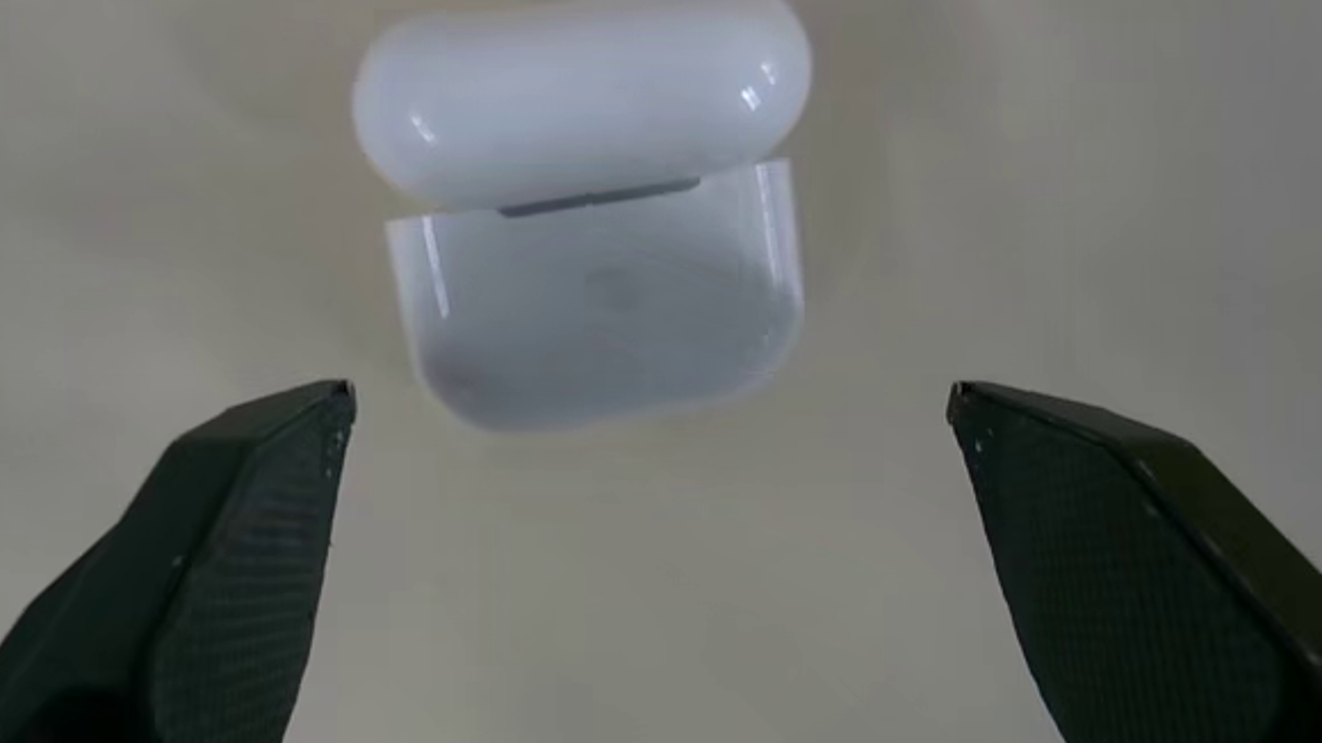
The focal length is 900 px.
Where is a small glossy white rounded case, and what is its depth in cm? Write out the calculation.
Location: (605, 274)
Endpoints: (572, 3), (622, 415)
Size in the image = sqrt((622 - 572)^2 + (415 - 3)^2) = 415 px
Real size: about 4.7 cm
Depth = focal length * real size / size in the image = 900 * 4.7 / 415 = 10.2 cm
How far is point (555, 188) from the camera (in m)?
0.096
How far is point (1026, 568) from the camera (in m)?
0.087
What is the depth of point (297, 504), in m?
0.082
